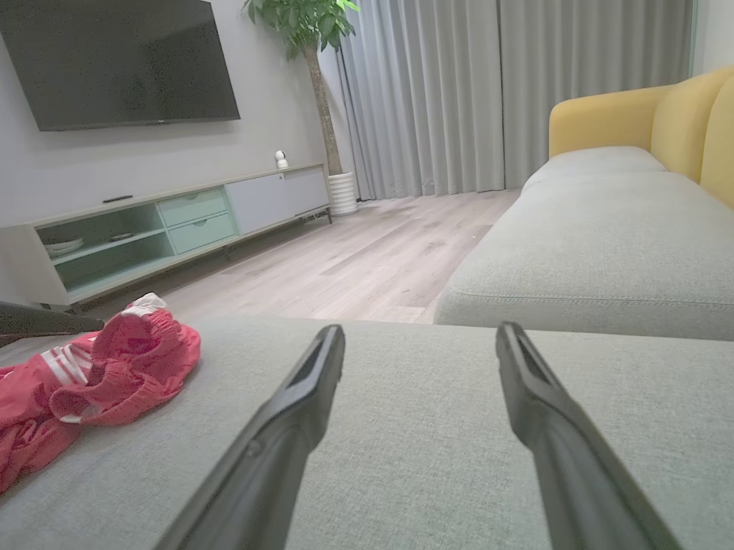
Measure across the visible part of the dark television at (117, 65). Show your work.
True size ≈ 117.8 cm
Opposite edges: (14, 65), (225, 65)
Size in pixels = 225 - 14 = 211 px
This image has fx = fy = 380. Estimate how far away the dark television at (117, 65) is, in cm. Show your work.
Distance = focal length × true size / size in pixels = 380 × 117.8 / 211 = 212.2 cm
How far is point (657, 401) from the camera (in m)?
0.265
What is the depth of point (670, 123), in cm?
163.9
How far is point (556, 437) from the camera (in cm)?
7.3
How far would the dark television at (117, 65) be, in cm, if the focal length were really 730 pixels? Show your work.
Distance = focal length × true size / size in pixels = 730 × 117.8 / 211 = 407.6 cm
